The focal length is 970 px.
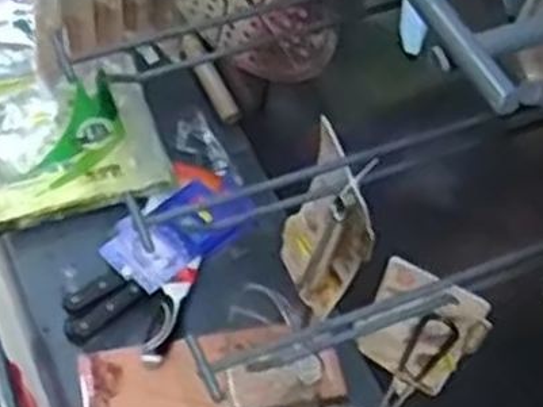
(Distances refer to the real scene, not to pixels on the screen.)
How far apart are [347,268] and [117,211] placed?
29.66 inches

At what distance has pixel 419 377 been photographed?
2.387ft

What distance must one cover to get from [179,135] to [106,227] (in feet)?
0.712

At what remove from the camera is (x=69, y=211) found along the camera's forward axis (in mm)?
1440

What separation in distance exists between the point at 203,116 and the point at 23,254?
0.366m

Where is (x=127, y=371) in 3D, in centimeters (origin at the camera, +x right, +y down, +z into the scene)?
(-19.4, 22.7, 131.1)

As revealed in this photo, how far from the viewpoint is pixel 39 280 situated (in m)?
1.412

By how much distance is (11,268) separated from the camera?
4.728 feet

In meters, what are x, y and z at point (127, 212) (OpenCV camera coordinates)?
(-0.215, 0.014, 1.445)

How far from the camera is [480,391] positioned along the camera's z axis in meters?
1.226

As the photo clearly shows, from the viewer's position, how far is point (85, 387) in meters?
1.302

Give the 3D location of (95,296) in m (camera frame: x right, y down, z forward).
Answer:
(-0.244, 0.130, 1.340)

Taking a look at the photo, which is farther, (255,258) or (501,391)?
(255,258)

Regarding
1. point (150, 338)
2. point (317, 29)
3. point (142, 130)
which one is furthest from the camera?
point (142, 130)

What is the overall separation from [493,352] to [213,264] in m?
0.423

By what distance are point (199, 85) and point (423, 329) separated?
938mm

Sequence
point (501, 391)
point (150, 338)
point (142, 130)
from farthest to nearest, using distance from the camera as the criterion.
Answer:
1. point (142, 130)
2. point (150, 338)
3. point (501, 391)

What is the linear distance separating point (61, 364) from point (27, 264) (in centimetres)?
16.7

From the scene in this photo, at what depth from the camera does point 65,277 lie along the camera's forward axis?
1.406m

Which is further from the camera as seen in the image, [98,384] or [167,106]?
[167,106]

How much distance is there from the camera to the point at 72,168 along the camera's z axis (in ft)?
4.701

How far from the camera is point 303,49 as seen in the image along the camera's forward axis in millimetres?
905
